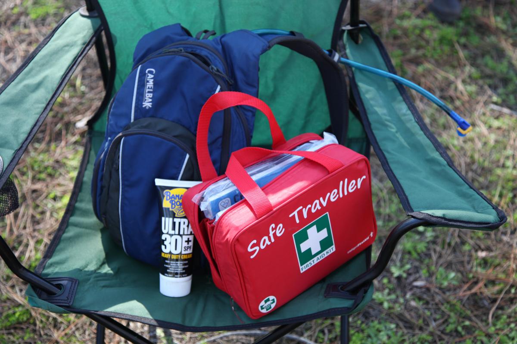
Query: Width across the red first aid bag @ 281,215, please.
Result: about 9.1 inches
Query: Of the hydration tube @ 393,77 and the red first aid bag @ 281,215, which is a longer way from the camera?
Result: the hydration tube
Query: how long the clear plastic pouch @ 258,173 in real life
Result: about 7.8 inches
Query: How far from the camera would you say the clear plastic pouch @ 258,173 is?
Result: about 39.4 inches
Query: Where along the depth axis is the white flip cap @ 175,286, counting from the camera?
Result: about 40.4 inches
